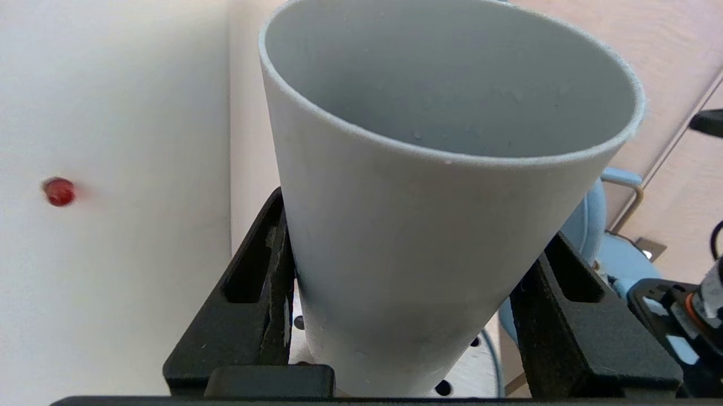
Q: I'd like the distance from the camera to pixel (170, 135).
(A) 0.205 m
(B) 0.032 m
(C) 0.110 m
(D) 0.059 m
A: C
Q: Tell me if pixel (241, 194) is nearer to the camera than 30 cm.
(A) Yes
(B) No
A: A
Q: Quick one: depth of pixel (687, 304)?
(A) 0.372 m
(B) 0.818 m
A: A
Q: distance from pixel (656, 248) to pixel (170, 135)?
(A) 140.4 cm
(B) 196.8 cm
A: A
